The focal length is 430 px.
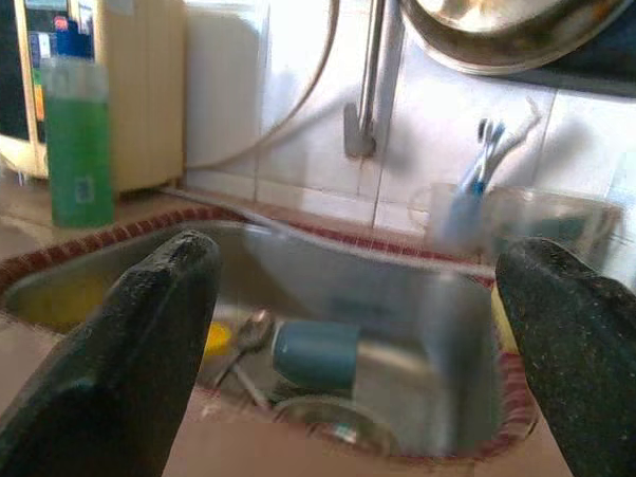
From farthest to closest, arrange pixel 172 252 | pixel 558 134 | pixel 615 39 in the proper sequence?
pixel 558 134, pixel 615 39, pixel 172 252

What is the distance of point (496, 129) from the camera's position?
1.482ft

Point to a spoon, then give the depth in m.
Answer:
[242,336], 0.553 m

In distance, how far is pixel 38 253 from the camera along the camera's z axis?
1.261ft

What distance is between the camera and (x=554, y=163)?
0.509 meters

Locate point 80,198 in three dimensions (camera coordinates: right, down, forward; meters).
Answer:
(-0.246, -0.042, 0.443)

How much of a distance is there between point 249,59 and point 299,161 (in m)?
0.160

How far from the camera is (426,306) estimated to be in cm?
50.6

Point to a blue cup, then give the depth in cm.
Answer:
(313,352), 46.1 cm

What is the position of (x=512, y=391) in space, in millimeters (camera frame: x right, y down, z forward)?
(125, 98, 273)

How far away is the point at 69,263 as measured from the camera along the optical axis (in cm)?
40.1

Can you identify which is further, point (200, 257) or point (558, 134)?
point (558, 134)

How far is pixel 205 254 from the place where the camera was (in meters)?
0.091

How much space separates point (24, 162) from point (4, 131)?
0.050m

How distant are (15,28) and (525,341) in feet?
2.085

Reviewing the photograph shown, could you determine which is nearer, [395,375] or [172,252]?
[172,252]

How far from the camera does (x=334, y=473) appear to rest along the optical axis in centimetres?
19.3

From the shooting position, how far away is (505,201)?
0.446 m

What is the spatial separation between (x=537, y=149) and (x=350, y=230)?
25.0cm
